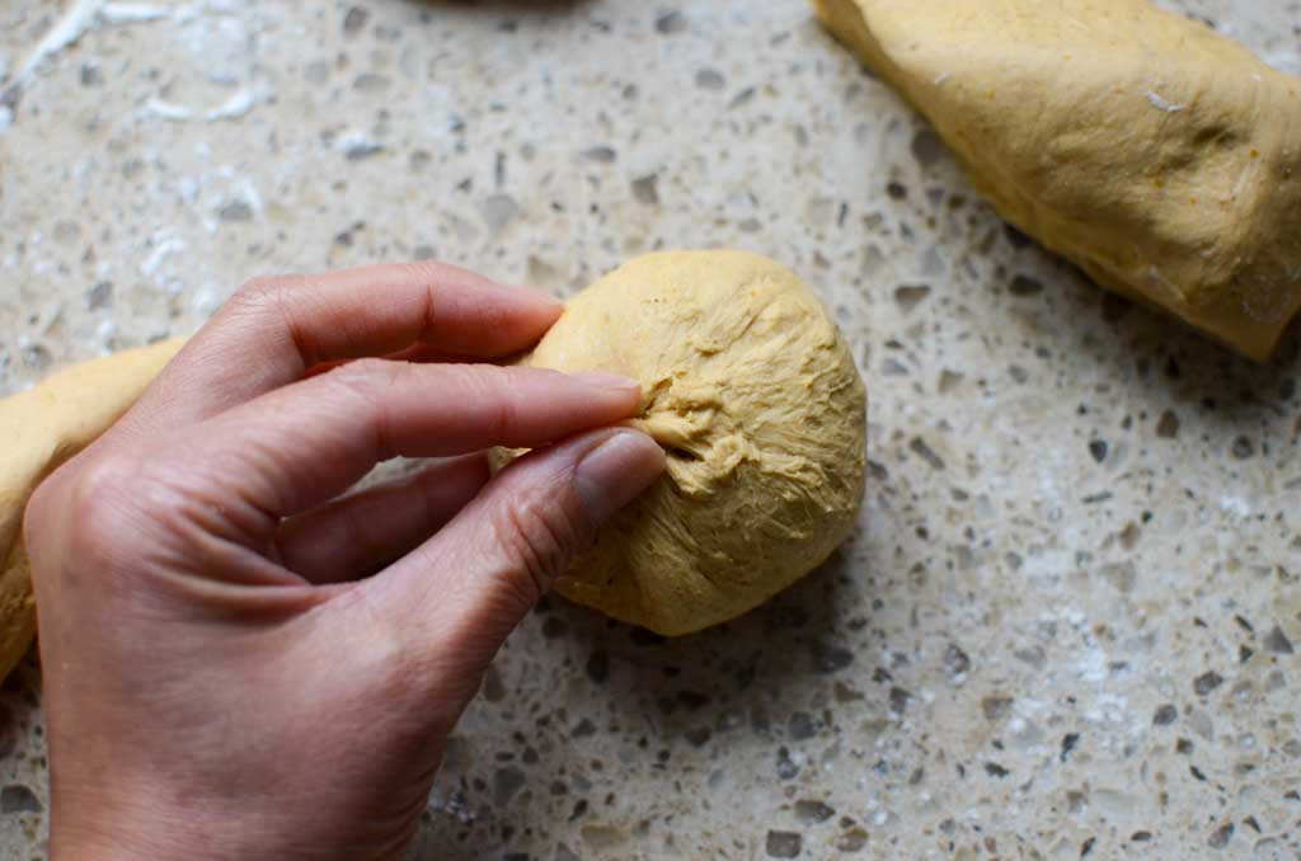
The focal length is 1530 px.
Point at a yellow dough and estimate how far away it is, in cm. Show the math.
Location: (718, 433)
Edge pixels: (715, 252), (718, 621)
Size in pixels = √((718 − 715)² + (621 − 252)²) = 369 px
Actual size ≈ 7.2 cm
Depth = focal length × actual size / size in pixels = 1530 × 7.2 / 369 = 29.9 cm
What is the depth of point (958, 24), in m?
0.325
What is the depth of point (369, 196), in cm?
36.4
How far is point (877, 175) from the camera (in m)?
0.363
